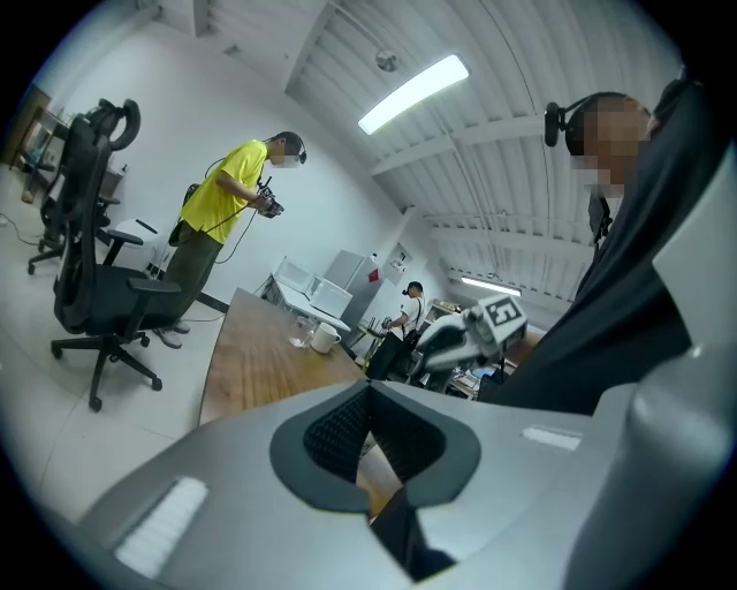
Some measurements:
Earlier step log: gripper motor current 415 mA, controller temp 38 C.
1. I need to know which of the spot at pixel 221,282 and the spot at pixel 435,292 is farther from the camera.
The spot at pixel 435,292.
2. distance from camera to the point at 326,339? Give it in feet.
2 ft.
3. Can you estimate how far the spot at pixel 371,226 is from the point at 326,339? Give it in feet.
7 ft.
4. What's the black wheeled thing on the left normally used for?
Sitting at a desk.
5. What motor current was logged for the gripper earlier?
415 mA
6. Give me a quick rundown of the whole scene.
Fisheye view of a white-walled indoor workspace with a ridged ceiling and strip lights. A wooden table sits past the gripper, with black office chairs to the left. Three people are in view, one in a yellow shirt holding a device, one in the background and one close by on the right in dark clothing.
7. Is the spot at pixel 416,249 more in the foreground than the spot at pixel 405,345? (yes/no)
No.
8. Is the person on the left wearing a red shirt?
No, it's bright yellow.
